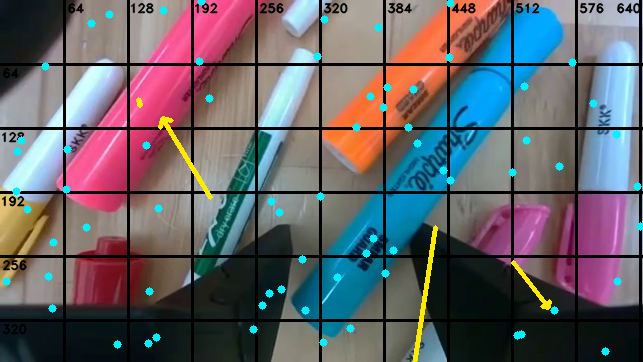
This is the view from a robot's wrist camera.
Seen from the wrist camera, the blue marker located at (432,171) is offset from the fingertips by 0.021 m right.
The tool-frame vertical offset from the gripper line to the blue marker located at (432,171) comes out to 0.027 m up.
